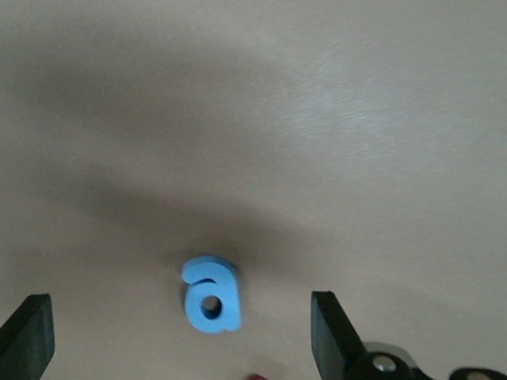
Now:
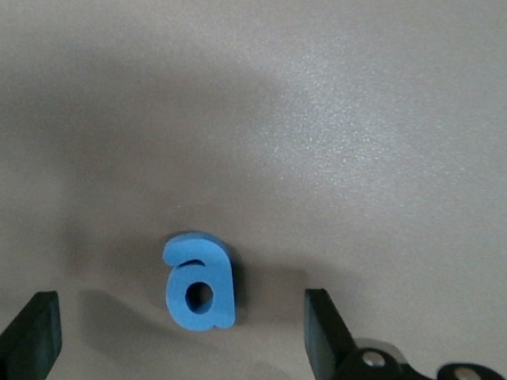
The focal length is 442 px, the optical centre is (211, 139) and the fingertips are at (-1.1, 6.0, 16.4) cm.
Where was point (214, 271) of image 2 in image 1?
[222, 287]
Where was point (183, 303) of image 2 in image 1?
[199, 312]
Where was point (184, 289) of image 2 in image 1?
[199, 302]
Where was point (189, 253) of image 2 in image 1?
[202, 273]
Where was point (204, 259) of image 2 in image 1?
[214, 278]
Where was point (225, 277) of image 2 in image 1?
[232, 291]
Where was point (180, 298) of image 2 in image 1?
[196, 308]
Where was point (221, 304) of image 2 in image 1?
[228, 312]
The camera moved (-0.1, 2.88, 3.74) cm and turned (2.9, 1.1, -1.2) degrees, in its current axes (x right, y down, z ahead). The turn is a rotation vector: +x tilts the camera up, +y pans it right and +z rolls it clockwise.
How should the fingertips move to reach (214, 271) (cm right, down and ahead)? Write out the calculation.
Match in image 1: (222, 287)
Lens distortion: small
With the camera's turn undone = (222, 287) rotated by (-2.9, -1.1, 1.2) degrees = (210, 312)
Shift in y = 312 - 271 = 41 px
Pixels from centre = 312 - 139 = 173 px
Depth = (focal length × move down - pixels from centre × move ahead) / shift = (442 × 2.88 - 173 × 3.74) / 41 = (1272.96 - 647.02) / 41 = 625.94 / 41 = 15.3 cm
Right of the camera = (x - centre x) × depth / focal length = (214 - 211) × 15.3 / 442 = 0.1 cm
Down from the camera = (y - centre y) × depth / focal length = (271 - 139) × 15.3 / 442 = 4.6 cm
From the fingertips = (right, down, depth) - fingertips = (0.1, 4.6, 15.3) - (-1.1, 6.0, 16.4) = (1.2, -1.4, -1.1) cm
Would the fingertips close on that exact spot? maybe
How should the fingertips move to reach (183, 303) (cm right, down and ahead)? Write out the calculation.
Match in image 1: (199, 312)
Lens distortion: small
With the camera's turn undone = (199, 312) rotated by (-2.9, -1.1, 1.2) degrees = (186, 338)
Shift in y = 338 - 303 = 35 px
Pixels from centre = 338 - 139 = 199 px
Depth = (focal length × move down - pixels from centre × move ahead) / shift = (442 × 2.88 - 199 × 3.74) / 35 = (1272.96 - 744.26) / 35 = 528.7 / 35 = 15.1 cm
Right of the camera = (x - centre x) × depth / focal length = (183 - 211) × 15.1 / 442 = -1.0 cm
Down from the camera = (y - centre y) × depth / focal length = (303 - 139) × 15.1 / 442 = 5.6 cm
From the fingertips = (right, down, depth) - fingertips = (-1.0, 5.6, 15.1) - (-1.1, 6.0, 16.4) = (0.1, -0.4, -1.3) cm
Would the fingertips close on that exact spot? yes
